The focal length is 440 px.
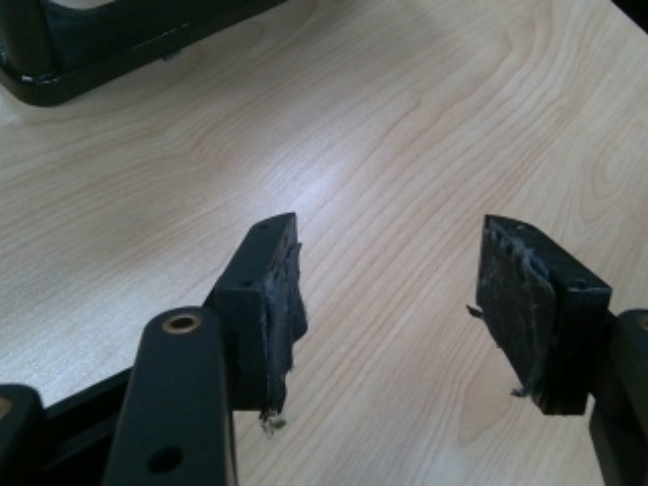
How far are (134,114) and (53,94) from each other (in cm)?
3.1

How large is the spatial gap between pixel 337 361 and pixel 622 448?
128 millimetres

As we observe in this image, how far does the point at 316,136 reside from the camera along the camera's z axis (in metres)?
0.23

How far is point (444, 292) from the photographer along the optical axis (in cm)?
21.7

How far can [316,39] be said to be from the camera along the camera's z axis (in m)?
0.27

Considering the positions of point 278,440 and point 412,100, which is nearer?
point 278,440

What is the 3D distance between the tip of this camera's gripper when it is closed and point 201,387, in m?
0.06

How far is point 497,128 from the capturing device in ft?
0.94

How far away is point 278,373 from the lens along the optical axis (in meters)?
0.08

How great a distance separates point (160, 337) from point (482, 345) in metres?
0.18

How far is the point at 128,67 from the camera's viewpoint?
0.688 feet

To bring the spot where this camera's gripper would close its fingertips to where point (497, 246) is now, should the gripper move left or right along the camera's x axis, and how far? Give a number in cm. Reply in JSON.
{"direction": "right", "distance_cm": 2.3}

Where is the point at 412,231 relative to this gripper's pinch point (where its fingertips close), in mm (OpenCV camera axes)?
(30, -8, 116)

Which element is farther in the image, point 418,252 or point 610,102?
point 610,102

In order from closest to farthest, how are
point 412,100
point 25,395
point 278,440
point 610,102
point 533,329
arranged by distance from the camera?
point 25,395 < point 533,329 < point 278,440 < point 412,100 < point 610,102

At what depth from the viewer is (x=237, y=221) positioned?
0.20 meters

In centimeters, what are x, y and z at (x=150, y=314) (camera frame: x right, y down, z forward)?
(-6.5, 2.7, 16.9)

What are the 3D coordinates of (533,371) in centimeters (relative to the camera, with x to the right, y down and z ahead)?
(3.9, 2.4, 8.0)

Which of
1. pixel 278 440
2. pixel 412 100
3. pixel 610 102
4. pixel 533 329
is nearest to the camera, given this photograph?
pixel 533 329

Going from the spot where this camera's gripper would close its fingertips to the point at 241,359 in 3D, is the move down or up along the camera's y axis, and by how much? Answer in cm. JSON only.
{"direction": "down", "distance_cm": 1.8}

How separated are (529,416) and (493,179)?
136 millimetres

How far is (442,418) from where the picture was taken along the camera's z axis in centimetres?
18.9

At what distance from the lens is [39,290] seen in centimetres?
16.1

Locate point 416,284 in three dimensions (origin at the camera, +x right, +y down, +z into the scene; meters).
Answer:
(0.045, 0.020, 0.214)

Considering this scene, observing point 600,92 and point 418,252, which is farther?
point 600,92

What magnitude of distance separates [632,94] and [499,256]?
388mm

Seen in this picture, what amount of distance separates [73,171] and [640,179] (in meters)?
0.37
